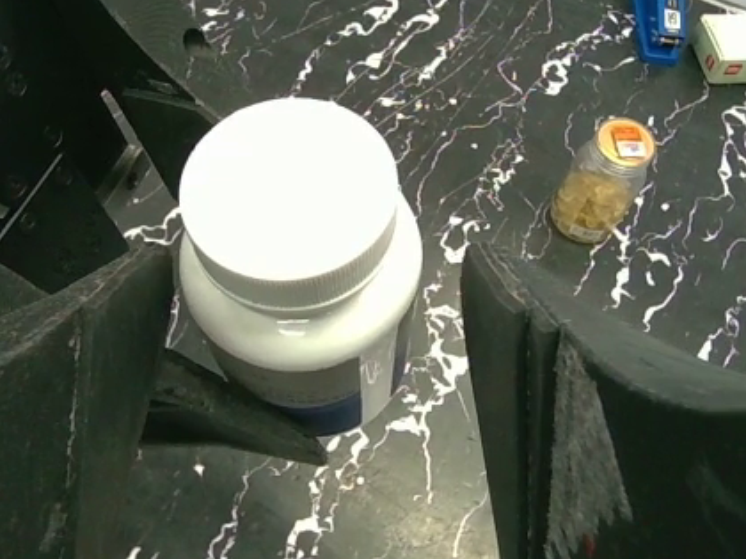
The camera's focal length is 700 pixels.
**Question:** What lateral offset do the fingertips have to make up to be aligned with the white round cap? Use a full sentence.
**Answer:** With respect to the gripper tips, the lateral displacement of the white round cap is 3 mm left.

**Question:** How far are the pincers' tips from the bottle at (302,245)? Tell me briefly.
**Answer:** The bottle at (302,245) sits 33 mm from the gripper's fingertips.

